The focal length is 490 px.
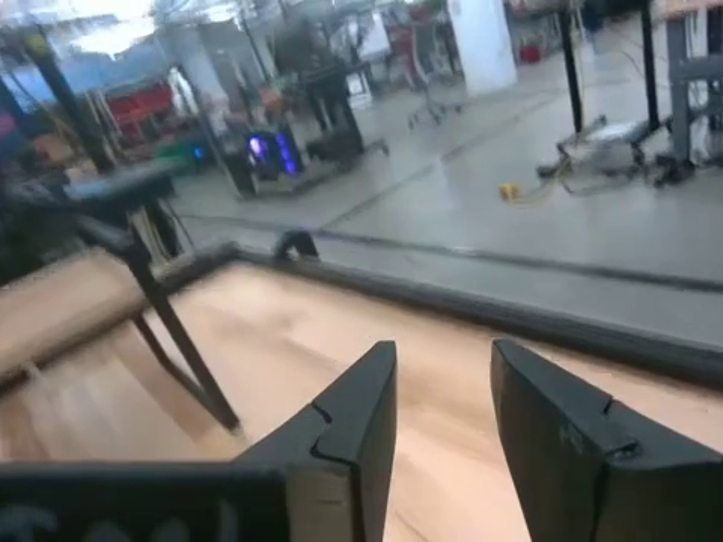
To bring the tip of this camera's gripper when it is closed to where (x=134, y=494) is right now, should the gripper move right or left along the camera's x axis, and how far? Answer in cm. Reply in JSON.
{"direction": "left", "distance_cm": 3.5}

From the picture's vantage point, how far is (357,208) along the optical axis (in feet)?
12.339

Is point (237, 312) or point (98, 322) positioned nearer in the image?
point (98, 322)

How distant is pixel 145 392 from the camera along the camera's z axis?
0.515 meters

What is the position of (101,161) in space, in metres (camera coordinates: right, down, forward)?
(-0.720, -0.304, 1.406)

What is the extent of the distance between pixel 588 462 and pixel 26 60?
158.9 cm

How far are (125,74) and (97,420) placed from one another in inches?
191.74

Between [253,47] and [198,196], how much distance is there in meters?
1.686

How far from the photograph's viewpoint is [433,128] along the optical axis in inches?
212.81

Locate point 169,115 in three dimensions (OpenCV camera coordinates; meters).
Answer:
(-1.814, -1.482, 4.767)

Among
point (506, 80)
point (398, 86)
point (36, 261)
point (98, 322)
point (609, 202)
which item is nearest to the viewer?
point (98, 322)

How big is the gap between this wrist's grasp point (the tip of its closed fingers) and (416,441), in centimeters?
24.1

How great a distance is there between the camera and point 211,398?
40.6 centimetres

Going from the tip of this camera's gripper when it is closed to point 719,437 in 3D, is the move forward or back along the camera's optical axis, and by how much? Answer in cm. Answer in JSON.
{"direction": "forward", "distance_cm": 14.4}

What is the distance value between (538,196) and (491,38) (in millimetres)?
3695

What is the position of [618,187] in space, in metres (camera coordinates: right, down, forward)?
(1.409, -0.458, 2.574)

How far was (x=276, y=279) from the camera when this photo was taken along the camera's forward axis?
680 millimetres

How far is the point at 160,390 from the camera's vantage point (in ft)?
1.665

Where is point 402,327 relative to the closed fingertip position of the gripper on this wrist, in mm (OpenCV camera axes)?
(22, 35, 353)

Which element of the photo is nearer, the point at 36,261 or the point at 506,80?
the point at 36,261

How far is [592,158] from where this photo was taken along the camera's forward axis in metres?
3.077

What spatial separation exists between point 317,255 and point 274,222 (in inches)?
141.37

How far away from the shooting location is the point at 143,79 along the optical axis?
461.5 cm

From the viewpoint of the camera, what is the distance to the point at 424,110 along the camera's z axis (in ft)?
18.222

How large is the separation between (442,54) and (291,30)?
70.51 inches

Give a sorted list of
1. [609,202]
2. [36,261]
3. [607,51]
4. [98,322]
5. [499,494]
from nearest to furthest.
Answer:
[499,494]
[98,322]
[36,261]
[609,202]
[607,51]

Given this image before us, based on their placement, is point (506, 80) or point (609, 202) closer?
point (609, 202)
